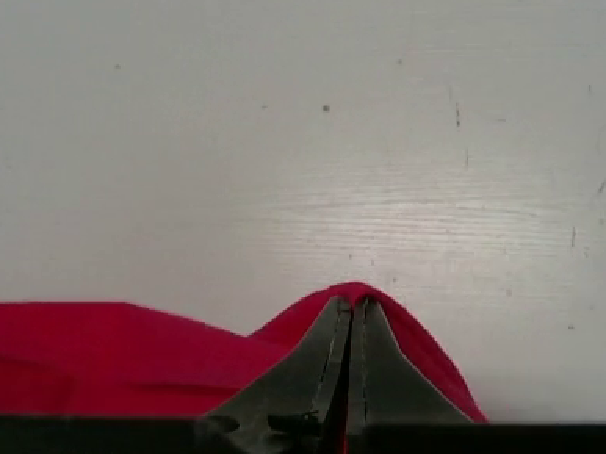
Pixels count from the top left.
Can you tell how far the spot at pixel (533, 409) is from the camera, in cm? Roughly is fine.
44 centimeters.
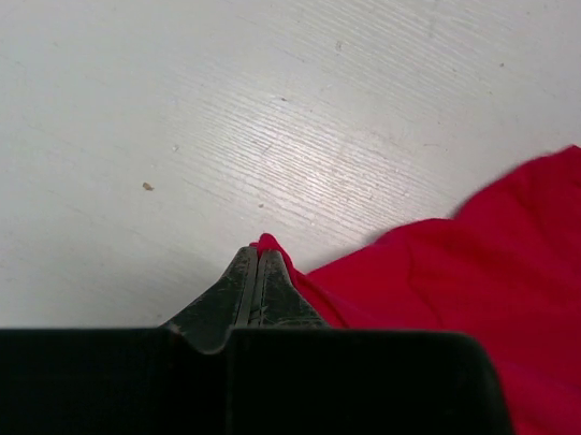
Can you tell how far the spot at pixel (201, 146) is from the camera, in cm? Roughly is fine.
26 centimeters.
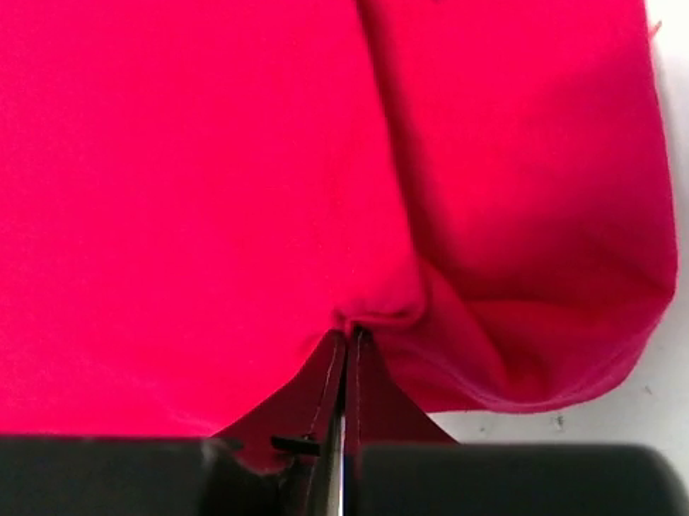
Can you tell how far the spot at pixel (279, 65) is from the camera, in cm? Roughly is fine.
14 centimeters.
